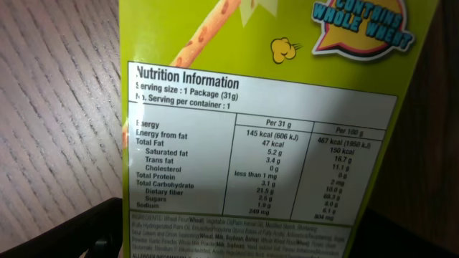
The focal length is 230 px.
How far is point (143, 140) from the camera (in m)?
0.065
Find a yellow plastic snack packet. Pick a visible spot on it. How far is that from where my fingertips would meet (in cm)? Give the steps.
Where the fingertips would meet: pixel (229, 211), depth ≈ 9.5 cm
Yellow plastic snack packet: pixel (265, 81), depth ≈ 6.1 cm
Forward = object depth - fingertip depth = 6.1 - 9.5 = -3.4 cm
Right of the fingertips ≈ 1.0 cm
Down from the fingertips ≈ -4.6 cm
Distance = √(forward² + right² + down²) = √((-3.4)² + 1.0² + (-4.6)²) = 5.8 cm
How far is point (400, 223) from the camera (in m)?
0.106
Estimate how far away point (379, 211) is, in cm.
10.4
